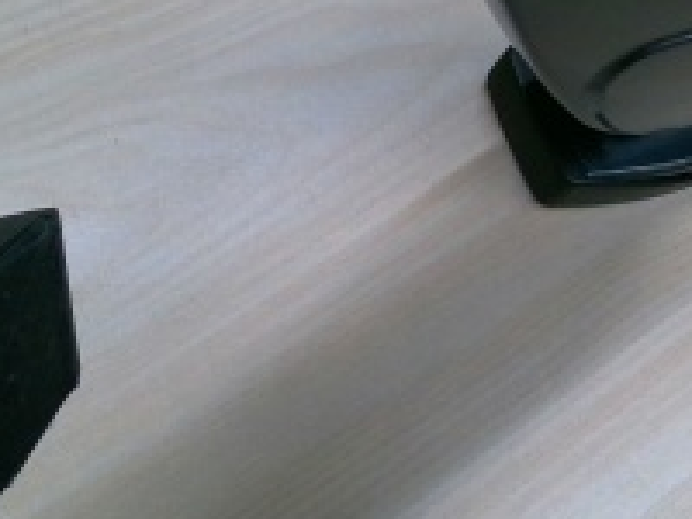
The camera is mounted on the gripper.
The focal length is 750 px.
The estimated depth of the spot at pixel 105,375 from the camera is 17.3 cm.
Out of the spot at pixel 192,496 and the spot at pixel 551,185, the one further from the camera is the spot at pixel 551,185.
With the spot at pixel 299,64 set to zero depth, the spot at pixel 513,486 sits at -2.9 cm.
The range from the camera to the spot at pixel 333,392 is 17.9 cm.
